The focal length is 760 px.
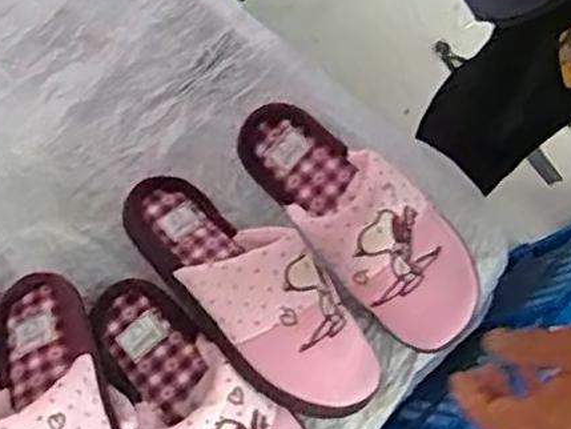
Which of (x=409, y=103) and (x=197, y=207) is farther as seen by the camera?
(x=409, y=103)

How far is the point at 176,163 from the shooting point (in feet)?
2.170

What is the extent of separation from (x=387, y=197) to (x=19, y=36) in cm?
36.4

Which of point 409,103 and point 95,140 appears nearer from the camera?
point 95,140

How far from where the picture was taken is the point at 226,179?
2.171 feet

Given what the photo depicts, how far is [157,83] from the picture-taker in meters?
0.679

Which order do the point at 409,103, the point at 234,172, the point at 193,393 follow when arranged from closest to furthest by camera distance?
1. the point at 193,393
2. the point at 234,172
3. the point at 409,103

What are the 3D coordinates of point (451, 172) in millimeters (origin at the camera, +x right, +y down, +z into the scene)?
(151, -39, 698)

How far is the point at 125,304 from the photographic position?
610mm

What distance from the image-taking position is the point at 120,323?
0.607 metres

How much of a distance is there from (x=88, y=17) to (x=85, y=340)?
30.2 cm

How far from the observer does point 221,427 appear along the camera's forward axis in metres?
0.561

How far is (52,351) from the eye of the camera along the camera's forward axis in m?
0.560

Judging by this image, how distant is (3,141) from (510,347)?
0.454 m

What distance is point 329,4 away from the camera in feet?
4.191

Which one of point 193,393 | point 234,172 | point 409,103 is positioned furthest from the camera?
point 409,103

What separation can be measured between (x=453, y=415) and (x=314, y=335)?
31.0cm

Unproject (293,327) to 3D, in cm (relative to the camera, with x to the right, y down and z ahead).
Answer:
(0.5, 8.2, 55.9)

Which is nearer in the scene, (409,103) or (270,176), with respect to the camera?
(270,176)

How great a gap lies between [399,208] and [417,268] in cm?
4.9

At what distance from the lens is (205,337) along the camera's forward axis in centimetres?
60.8

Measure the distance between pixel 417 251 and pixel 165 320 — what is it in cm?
20.9

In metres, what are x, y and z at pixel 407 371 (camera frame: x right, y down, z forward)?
(0.101, 0.129, 0.638)
